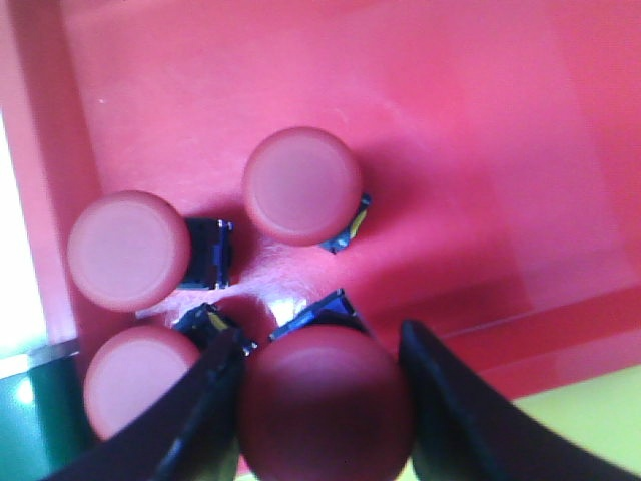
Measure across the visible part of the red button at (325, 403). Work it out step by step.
Actual span ≈ 3.3 cm
Edges: (239, 403), (410, 403)
Span in pixels = 410 - 239 = 171 px
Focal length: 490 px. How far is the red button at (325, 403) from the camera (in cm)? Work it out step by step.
Distance = focal length × actual span / span in pixels = 490 × 3.3 / 171 = 9.5 cm
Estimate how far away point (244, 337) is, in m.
0.221
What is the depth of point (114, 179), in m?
0.237
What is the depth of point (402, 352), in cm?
10.8
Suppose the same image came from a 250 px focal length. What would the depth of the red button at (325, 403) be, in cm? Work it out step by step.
Distance = focal length × actual span / span in pixels = 250 × 3.3 / 171 = 4.8 cm
